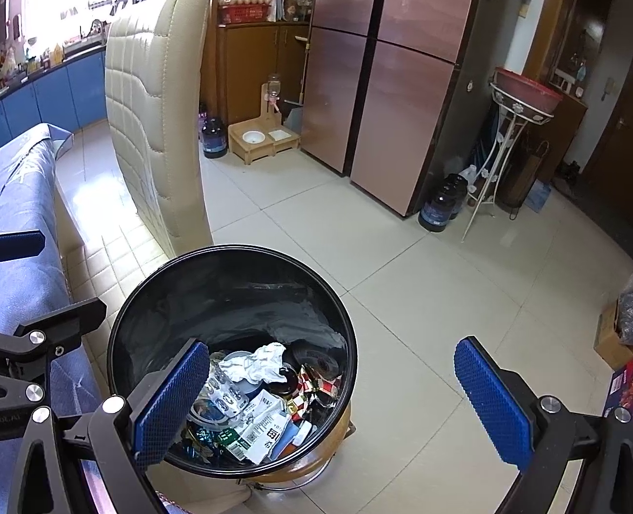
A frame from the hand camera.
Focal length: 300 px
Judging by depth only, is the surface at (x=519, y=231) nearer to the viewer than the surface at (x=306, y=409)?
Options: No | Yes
No
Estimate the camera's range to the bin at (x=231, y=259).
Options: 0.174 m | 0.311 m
0.311 m
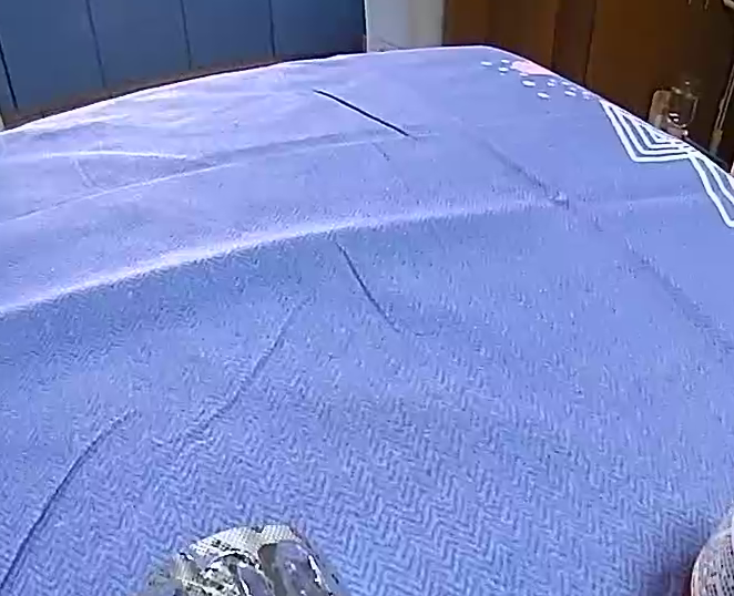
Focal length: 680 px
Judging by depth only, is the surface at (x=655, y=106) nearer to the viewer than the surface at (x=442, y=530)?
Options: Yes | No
No
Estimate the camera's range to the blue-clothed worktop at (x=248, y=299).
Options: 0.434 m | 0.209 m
0.209 m
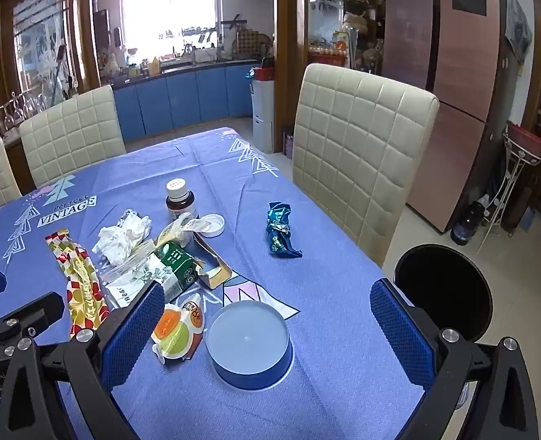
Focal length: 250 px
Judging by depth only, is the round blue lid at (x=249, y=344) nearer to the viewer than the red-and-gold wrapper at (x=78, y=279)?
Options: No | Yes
Yes
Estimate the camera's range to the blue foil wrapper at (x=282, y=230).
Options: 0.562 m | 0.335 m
0.335 m
